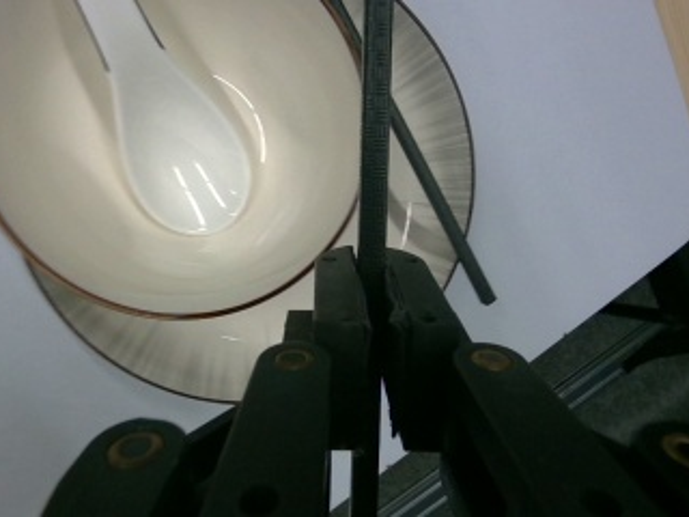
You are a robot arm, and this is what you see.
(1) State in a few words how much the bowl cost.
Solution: Can't tell from the photo.
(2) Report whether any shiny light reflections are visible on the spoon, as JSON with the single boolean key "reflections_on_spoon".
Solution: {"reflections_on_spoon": true}
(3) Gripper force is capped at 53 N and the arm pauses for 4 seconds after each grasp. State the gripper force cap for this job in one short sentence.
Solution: The gripper force is capped at 53 N.
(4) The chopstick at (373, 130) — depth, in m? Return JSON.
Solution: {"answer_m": 0.091}
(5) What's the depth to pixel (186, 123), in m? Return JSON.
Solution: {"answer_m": 0.168}
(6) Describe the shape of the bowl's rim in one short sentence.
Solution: The bowl's rim is round.
